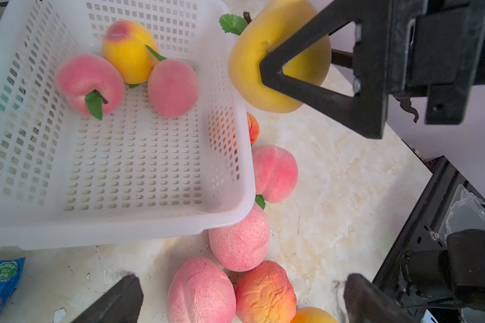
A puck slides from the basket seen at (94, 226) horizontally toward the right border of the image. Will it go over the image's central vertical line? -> yes
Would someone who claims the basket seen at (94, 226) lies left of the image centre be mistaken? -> no
